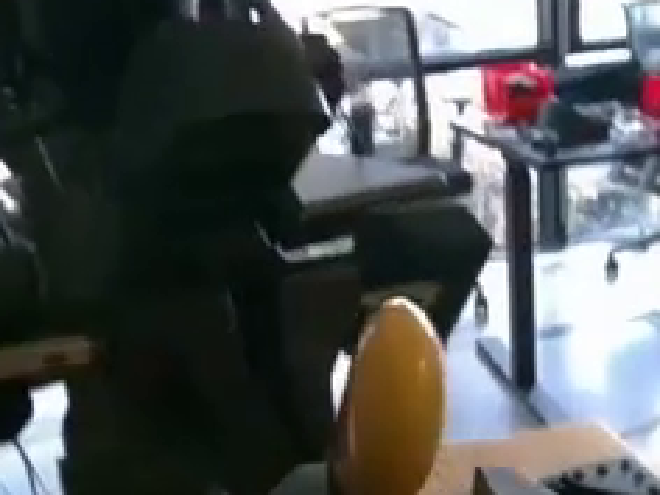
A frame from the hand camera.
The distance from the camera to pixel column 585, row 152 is 2663 millimetres.
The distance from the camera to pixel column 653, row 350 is 3448 millimetres.
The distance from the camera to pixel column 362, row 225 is 294 millimetres.
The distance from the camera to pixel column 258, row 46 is 248 millimetres.
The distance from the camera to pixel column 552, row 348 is 3537 millimetres.
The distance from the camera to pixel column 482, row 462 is 777 millimetres.
